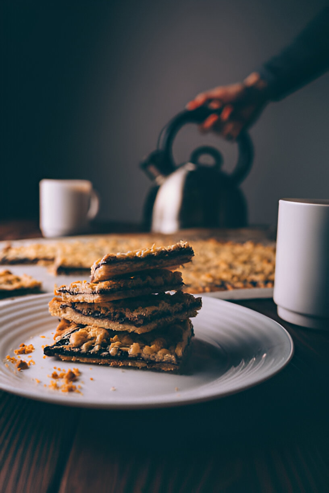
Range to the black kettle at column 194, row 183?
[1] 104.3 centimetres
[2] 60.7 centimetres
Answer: [1]
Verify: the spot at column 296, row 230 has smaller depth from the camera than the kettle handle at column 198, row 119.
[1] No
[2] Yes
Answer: [2]
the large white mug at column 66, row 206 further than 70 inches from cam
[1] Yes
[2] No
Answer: [2]
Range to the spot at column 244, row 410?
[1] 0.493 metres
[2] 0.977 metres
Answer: [1]
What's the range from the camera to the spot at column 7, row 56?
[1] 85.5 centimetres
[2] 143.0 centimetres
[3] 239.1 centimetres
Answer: [2]
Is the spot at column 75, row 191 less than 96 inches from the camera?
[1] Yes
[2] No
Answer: [1]
